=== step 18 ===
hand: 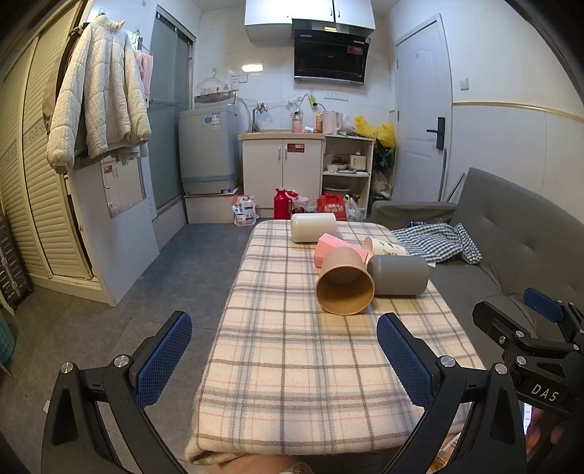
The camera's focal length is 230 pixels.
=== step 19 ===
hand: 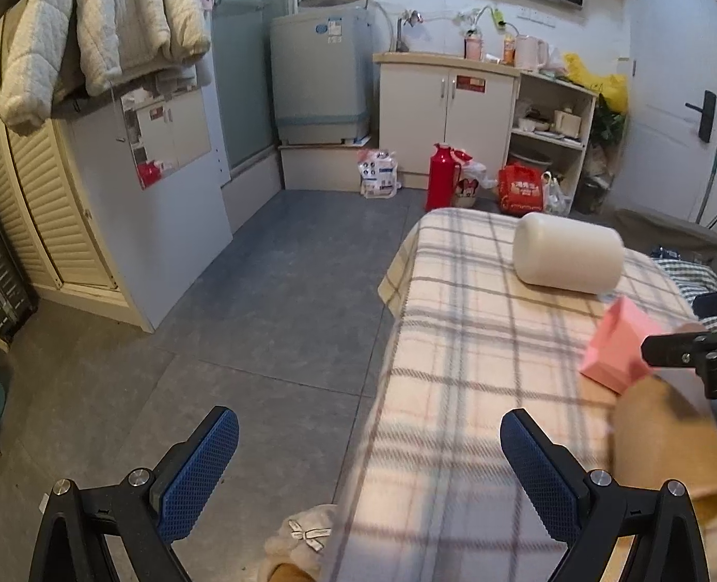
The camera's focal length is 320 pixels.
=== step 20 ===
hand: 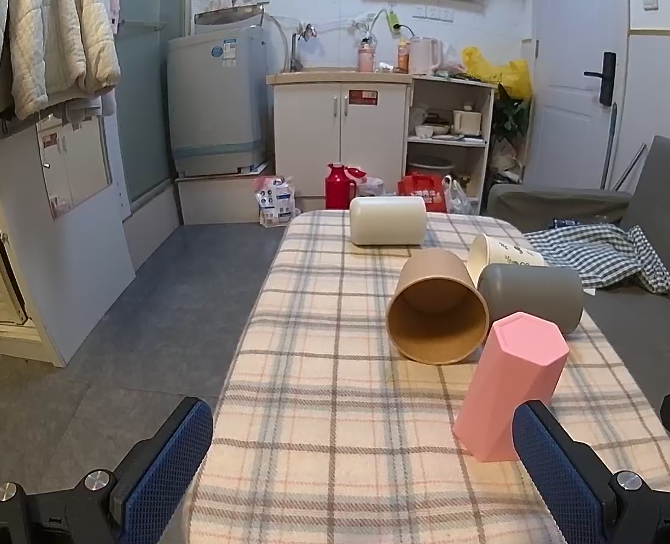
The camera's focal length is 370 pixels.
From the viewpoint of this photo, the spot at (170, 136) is 1.82 meters away.
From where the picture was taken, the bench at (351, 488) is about 0.21 meters away.
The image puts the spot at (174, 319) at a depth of 1.24 meters.
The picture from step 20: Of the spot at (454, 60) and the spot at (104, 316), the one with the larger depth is the spot at (454, 60).
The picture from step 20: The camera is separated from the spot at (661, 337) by 0.62 meters.
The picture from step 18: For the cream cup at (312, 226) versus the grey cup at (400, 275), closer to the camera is the grey cup.
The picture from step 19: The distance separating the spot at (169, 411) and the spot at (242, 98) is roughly 1.40 meters.
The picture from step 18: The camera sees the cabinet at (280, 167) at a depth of 1.90 meters.
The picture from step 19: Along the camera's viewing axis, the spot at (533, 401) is 0.18 meters out.
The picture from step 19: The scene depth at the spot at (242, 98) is 1.29 meters.
